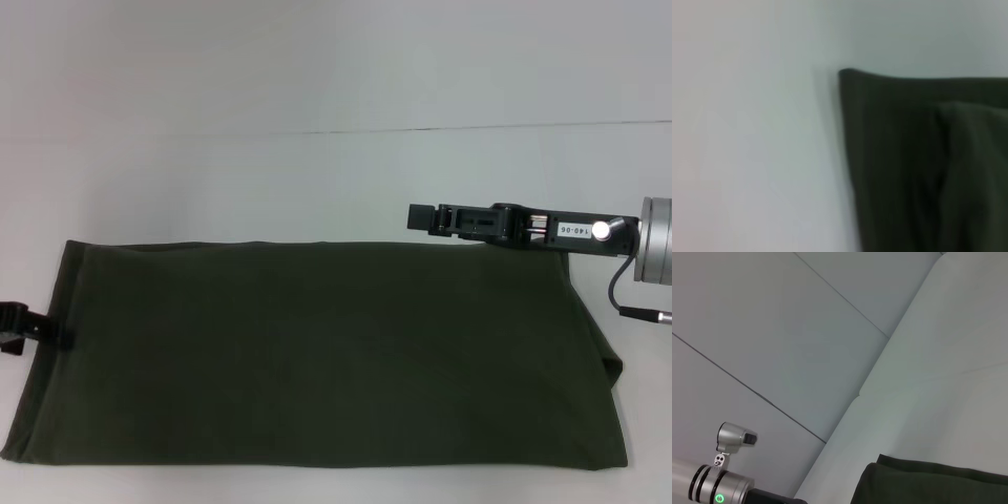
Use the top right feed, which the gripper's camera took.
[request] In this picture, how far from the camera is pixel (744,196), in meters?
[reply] 0.198 m
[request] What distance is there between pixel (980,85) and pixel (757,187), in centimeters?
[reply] 14.8 cm
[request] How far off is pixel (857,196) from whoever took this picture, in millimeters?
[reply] 217 mm
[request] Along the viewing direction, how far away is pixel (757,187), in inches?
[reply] 7.9 in
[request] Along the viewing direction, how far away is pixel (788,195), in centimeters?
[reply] 20.5 cm
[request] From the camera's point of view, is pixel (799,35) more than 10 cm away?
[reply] yes
